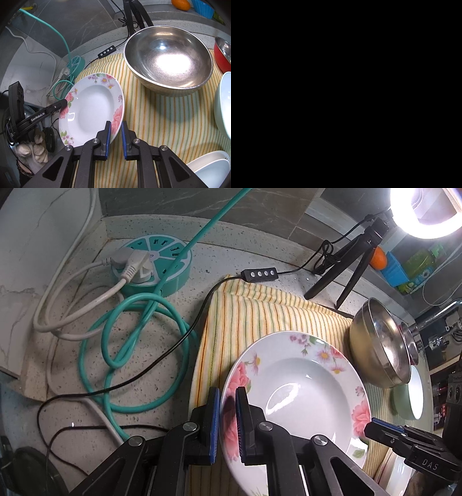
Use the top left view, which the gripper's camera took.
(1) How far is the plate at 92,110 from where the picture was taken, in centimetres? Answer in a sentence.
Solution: The distance between the lens and the plate at 92,110 is 18.9 centimetres.
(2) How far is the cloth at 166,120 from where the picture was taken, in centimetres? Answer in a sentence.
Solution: The distance between the lens and the cloth at 166,120 is 13.2 centimetres.
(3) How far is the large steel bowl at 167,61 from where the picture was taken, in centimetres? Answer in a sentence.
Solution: The distance between the lens and the large steel bowl at 167,61 is 12.7 centimetres.
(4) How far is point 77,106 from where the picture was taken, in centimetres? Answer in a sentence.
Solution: The distance between the lens and point 77,106 is 20.9 centimetres.
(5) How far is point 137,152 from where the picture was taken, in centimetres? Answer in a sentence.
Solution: The distance between the lens and point 137,152 is 6.6 centimetres.
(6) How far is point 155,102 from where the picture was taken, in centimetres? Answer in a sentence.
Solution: The distance between the lens and point 155,102 is 14.8 centimetres.
